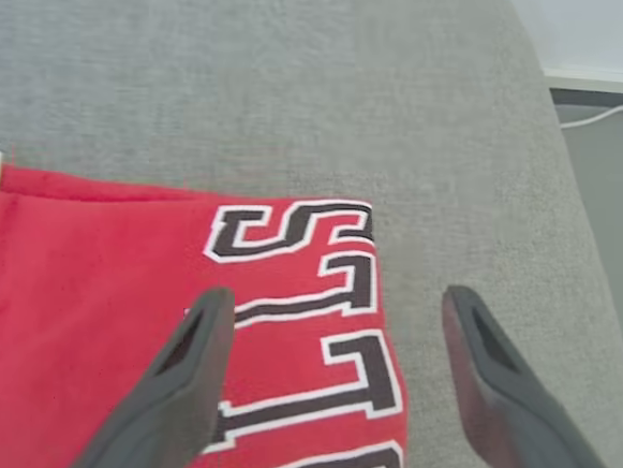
The estimated depth of point (83,254) from the camera is 163 mm.
Point (89,383) has a depth from the camera of 146 mm.
Checking point (87,345) against point (446,181), the one with less depth is point (87,345).
In terms of distance to the camera, between point (272,203) and point (165,44) the larger belongs to point (165,44).
